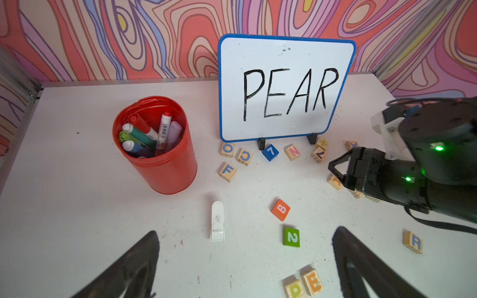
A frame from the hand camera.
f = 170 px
Input: How far is the fingertip position from the white cap located at (x=128, y=144)?
Output: Roughly 8.7 in
Input: By how much, and which way, is the whiteboard located at (x=256, y=115) off to the side of the gripper?
Output: 1.6 in right
Input: How much more forward travel do the fingers need to be level with the whiteboard located at (x=256, y=115)?
Output: Roughly 12.4 in
